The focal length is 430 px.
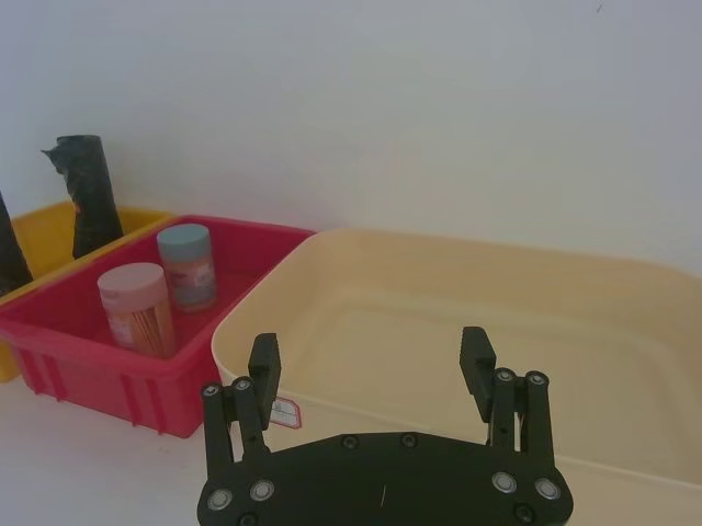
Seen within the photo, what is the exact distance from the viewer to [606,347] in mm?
379

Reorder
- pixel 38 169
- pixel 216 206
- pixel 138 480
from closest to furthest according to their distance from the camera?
pixel 138 480 → pixel 216 206 → pixel 38 169

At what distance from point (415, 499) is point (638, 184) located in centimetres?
34.8

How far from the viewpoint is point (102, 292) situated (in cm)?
33.0

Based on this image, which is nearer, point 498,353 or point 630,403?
point 630,403

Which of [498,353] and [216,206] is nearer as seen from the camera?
[498,353]

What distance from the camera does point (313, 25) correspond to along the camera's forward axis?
1.268ft

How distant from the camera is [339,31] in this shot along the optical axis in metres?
0.381

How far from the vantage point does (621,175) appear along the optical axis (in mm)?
347

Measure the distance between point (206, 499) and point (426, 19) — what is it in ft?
1.225

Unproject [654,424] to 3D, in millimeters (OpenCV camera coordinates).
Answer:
(217, 116, 307)

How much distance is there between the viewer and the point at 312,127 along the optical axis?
42.8cm

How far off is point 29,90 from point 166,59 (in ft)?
0.704

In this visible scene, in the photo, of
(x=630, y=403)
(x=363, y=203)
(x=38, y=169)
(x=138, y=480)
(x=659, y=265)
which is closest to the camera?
(x=138, y=480)

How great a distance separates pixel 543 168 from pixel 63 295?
42.4 centimetres

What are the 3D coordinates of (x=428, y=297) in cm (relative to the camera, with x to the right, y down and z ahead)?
(7.8, 3.6, 44.9)

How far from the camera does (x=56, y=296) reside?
1.177ft

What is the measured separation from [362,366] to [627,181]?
267 mm

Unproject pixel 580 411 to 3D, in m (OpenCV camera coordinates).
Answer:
(0.171, 0.112, 0.321)

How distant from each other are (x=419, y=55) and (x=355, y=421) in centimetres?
30.4

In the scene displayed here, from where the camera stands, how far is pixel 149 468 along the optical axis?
0.285 meters

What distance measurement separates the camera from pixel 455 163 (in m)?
0.394

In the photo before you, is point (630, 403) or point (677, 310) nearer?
point (630, 403)
